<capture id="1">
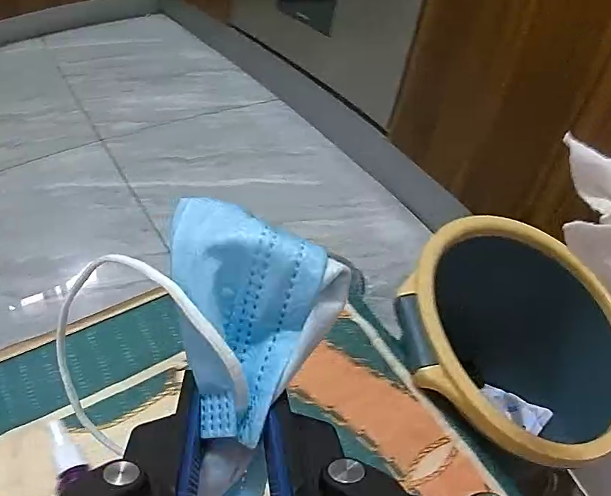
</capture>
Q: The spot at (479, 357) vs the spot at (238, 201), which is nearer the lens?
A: the spot at (479, 357)
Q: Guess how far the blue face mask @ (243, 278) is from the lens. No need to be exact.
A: approximately 10 cm
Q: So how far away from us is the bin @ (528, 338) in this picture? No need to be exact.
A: approximately 50 cm
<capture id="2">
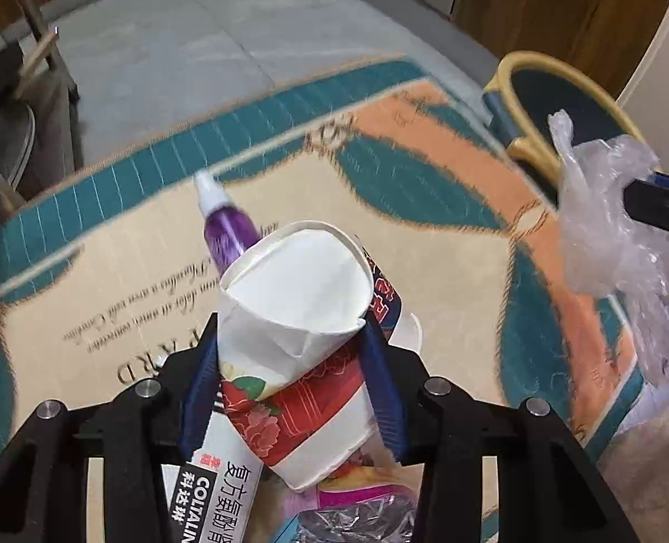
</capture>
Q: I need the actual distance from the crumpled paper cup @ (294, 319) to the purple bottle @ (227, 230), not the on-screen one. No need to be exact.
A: approximately 11 cm
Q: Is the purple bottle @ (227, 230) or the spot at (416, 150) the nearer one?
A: the purple bottle @ (227, 230)
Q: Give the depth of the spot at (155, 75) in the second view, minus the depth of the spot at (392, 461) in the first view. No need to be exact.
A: 32 cm
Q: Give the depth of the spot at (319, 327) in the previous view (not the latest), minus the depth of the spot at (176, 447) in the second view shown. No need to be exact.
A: 5 cm
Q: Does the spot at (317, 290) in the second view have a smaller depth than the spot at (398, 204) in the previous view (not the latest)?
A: yes
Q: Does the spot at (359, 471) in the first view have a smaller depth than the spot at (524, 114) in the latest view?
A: yes
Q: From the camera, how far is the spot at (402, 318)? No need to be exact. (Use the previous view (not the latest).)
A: approximately 35 cm
